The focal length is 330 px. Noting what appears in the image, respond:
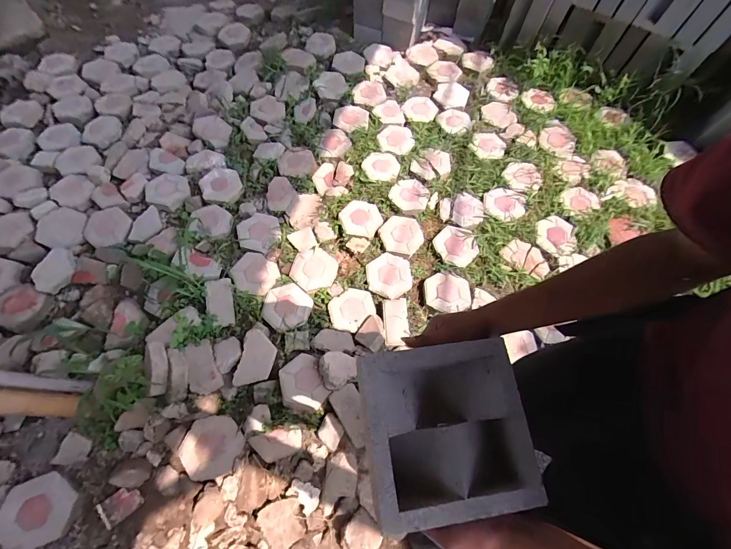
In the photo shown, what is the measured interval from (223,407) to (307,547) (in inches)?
21.93

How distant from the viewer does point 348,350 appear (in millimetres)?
1341

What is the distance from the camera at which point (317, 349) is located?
1350 mm

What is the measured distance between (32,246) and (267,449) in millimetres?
1456

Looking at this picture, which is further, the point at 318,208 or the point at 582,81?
the point at 582,81

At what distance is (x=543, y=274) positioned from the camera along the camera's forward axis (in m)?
1.513

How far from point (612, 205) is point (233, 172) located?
1.966 metres

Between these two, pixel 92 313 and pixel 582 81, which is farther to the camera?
pixel 582 81

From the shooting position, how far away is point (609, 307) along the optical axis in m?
0.427

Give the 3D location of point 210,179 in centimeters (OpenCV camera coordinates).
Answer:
(-80.8, -49.8, 169.9)

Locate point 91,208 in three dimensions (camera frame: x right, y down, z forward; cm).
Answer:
(-134.3, -32.6, 159.3)

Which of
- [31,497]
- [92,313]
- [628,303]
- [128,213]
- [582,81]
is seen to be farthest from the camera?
[582,81]

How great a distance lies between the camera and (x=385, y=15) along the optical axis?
6.672 ft

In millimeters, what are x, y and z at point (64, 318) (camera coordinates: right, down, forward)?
(-1283, 188, 1387)

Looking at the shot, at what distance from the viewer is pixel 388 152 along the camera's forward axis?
179.5 cm

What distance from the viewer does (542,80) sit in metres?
2.084

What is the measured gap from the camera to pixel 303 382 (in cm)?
124.0

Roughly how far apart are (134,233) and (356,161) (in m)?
1.158

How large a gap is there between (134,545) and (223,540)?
28.1cm

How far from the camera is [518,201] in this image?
168.2cm

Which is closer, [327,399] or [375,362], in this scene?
[375,362]

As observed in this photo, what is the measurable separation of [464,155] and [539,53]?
96.4 centimetres

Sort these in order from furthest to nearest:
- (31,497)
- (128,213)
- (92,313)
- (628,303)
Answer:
(128,213) > (92,313) > (31,497) > (628,303)
